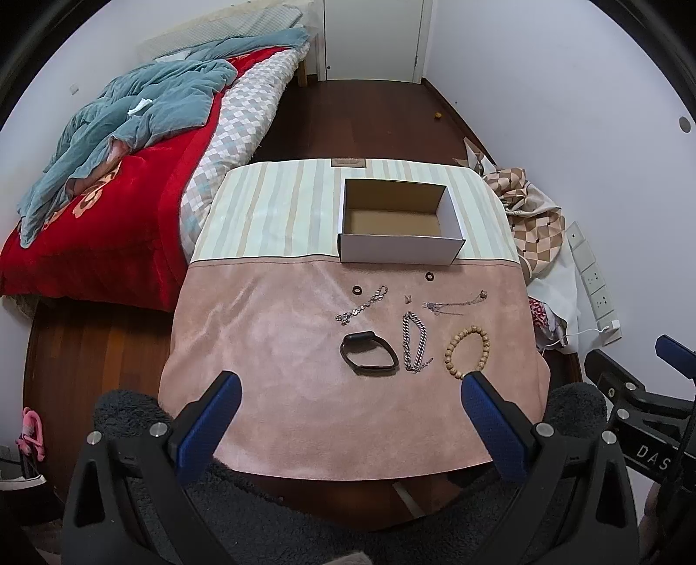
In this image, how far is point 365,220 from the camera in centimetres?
44.4

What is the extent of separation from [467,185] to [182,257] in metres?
0.611

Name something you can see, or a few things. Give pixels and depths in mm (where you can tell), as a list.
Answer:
- bed (130, 208): 400 mm
- chunky silver chain (415, 343)
- small cloth-covered table (304, 404): 313 mm
- fine chain (455, 304)
- open cardboard box (402, 250): 375 mm
- black wristband (369, 354): 344 mm

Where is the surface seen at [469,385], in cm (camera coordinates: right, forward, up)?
(5.1, 10.0, -3.8)

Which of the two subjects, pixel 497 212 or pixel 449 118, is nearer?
pixel 497 212

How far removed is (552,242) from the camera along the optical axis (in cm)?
68.6

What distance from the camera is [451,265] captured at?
409 mm

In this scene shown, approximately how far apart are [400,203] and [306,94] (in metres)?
1.877

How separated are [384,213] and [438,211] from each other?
97mm

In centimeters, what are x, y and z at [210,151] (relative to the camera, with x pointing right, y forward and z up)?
(-33.6, 50.9, 34.6)

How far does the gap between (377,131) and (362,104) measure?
447 mm

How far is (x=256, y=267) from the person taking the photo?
39.8 cm

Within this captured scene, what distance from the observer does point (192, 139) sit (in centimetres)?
50.5

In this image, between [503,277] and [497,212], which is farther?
[497,212]

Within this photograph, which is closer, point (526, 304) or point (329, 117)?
point (526, 304)

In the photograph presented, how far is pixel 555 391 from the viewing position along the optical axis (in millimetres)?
330

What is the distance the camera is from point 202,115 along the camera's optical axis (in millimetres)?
537

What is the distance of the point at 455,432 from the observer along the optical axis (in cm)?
29.7
